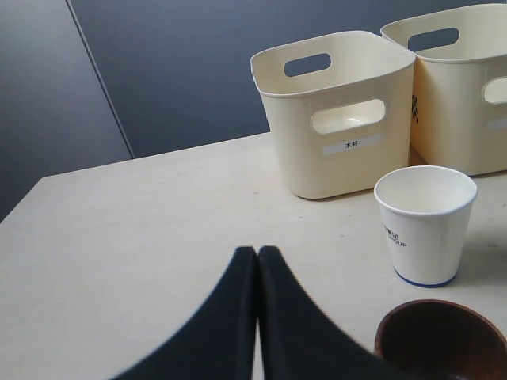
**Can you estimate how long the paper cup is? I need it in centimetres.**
10.9 cm

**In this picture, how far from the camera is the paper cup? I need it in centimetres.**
37.5 cm

